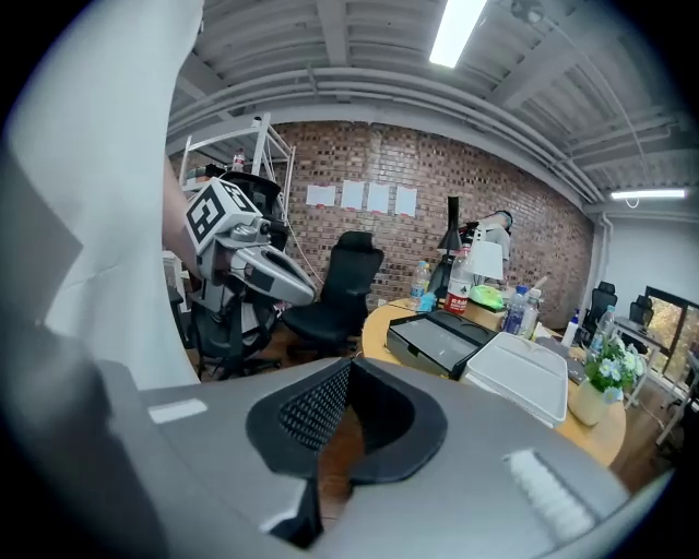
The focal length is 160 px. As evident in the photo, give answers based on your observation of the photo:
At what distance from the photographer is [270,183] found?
2.019ft

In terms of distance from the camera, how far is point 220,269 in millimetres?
178

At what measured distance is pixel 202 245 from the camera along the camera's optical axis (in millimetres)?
159

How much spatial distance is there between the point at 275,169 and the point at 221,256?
194.0 centimetres

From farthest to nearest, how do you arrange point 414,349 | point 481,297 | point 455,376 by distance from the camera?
point 481,297 > point 414,349 > point 455,376

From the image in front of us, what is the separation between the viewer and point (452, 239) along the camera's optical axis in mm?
621

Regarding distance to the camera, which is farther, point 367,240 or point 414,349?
point 367,240

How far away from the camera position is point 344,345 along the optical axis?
4.570 feet

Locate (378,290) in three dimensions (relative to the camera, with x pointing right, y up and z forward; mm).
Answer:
(316, -126, 1772)

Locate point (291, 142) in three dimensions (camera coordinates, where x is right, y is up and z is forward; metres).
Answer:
(-0.651, 1.534, 1.482)

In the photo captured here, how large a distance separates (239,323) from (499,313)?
1087 millimetres

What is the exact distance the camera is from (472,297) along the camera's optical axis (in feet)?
1.83

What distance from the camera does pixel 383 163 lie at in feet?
4.85

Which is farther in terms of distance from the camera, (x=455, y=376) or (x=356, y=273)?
(x=356, y=273)

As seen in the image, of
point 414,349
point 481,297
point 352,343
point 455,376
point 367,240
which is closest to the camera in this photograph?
point 455,376

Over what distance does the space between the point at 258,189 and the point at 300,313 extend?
33.33 inches

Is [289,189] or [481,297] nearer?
[481,297]

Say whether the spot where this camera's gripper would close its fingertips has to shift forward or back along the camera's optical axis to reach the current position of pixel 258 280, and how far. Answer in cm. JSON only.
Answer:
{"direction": "forward", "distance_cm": 6.2}

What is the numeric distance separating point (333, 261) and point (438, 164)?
4.979 ft

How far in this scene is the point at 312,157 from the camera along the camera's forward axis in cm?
151.2

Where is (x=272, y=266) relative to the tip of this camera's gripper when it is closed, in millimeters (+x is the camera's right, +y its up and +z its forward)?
(-78, 67, 67)

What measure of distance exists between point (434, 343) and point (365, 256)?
1037 millimetres

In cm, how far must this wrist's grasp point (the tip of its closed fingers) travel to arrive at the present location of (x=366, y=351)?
31.8

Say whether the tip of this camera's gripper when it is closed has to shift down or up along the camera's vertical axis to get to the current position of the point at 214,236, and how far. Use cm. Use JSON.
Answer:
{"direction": "up", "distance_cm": 10.3}

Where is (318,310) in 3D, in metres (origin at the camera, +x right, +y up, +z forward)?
(-0.237, -0.240, 1.242)

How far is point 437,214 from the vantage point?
60.69 inches

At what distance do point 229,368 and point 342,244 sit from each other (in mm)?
1281
